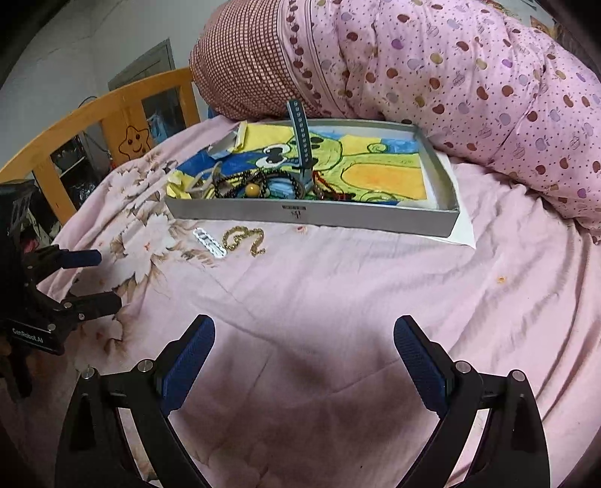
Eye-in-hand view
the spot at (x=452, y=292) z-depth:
0.160 meters.
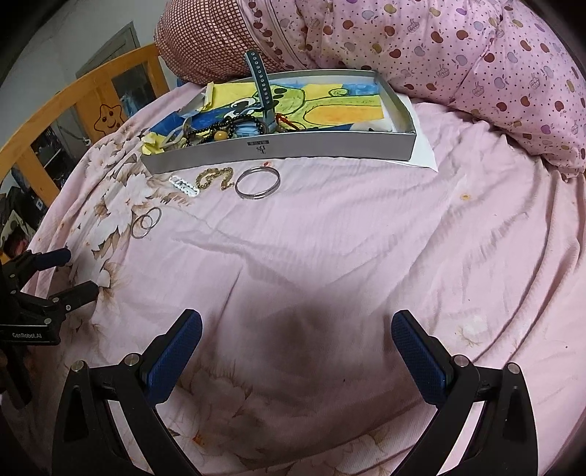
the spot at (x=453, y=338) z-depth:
0.108 meters.
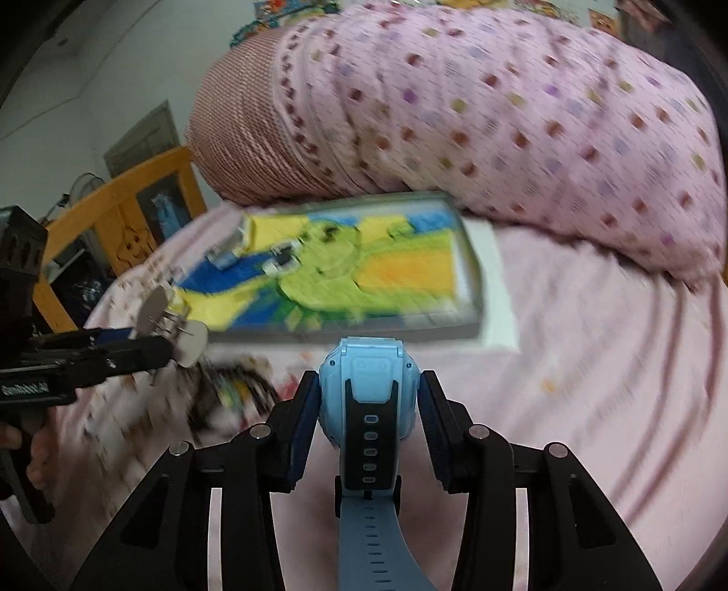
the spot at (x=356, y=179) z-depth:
0.427 meters.
